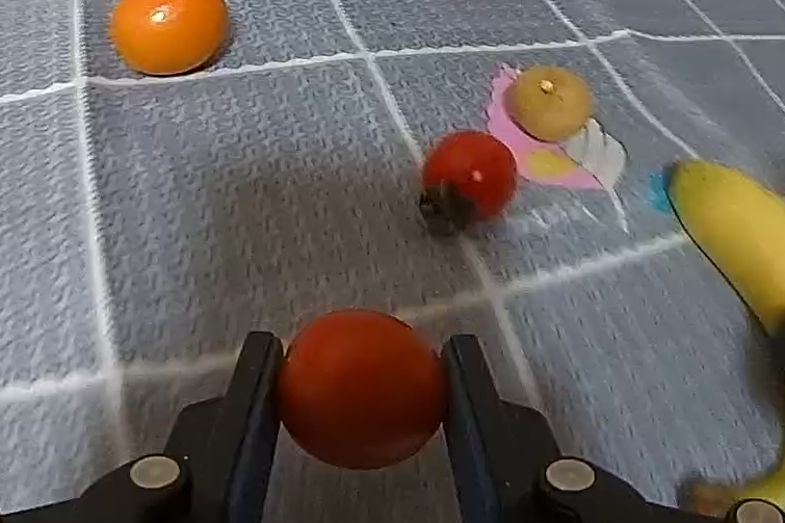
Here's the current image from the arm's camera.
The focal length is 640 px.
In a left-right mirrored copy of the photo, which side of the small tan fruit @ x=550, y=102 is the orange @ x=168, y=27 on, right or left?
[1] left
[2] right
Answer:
[2]
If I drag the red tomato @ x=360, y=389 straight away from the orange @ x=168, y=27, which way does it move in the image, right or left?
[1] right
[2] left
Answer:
[1]
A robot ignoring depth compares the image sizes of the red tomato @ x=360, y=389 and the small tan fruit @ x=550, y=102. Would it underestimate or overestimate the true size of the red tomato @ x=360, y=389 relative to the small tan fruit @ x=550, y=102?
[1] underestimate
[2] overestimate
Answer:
[2]
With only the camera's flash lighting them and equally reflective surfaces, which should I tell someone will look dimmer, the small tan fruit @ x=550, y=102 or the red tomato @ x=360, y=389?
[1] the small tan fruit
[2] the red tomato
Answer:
[1]
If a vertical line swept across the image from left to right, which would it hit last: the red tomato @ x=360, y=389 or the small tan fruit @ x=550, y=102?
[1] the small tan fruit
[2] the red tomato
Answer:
[1]
